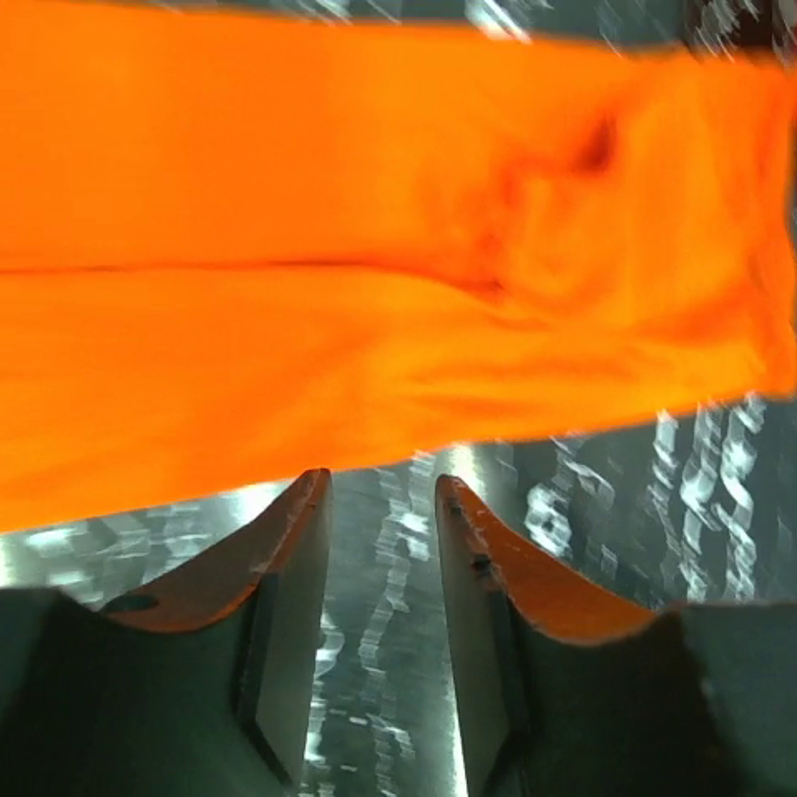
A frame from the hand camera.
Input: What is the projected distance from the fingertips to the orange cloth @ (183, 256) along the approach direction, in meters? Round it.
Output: approx. 0.15 meters
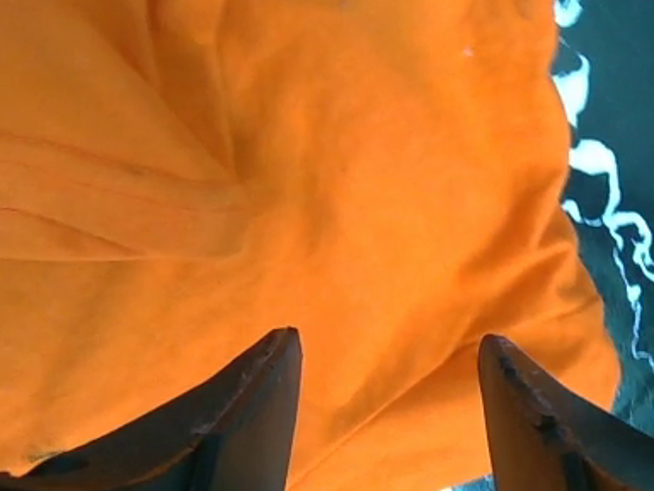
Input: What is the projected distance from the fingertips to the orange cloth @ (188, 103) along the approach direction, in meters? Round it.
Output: approx. 0.06 meters
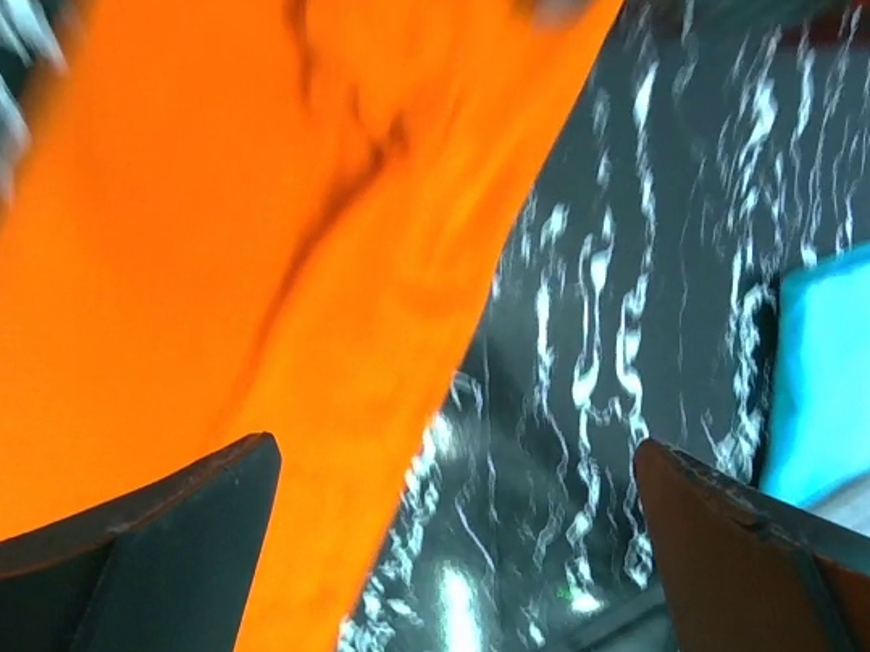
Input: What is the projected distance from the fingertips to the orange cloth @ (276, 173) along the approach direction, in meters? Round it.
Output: approx. 0.15 meters
